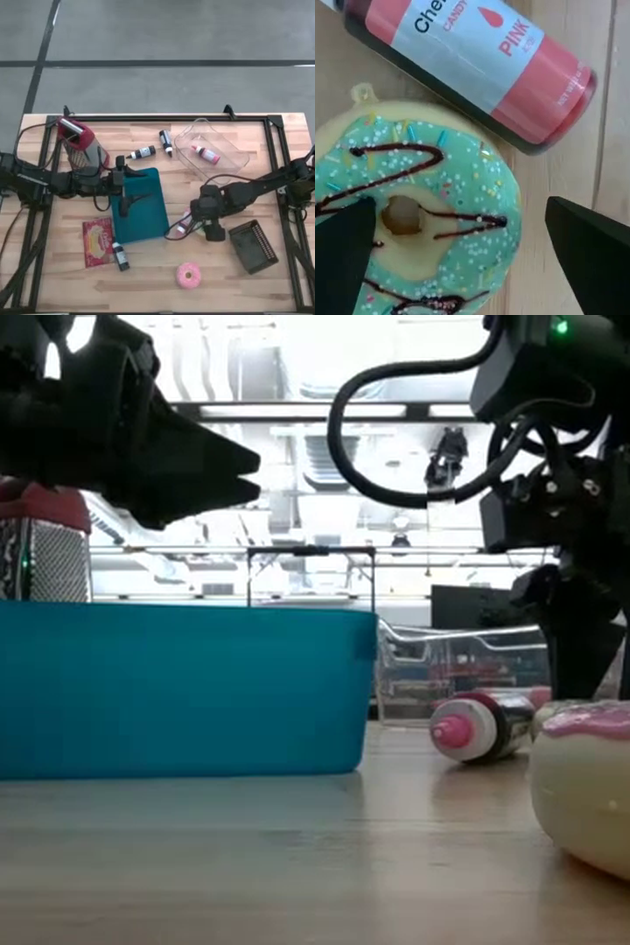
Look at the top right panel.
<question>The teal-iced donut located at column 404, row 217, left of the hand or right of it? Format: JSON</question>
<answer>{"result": "left"}</answer>
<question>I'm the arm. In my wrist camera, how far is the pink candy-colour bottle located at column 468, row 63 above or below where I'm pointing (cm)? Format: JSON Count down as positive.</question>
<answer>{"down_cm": -5.2}</answer>
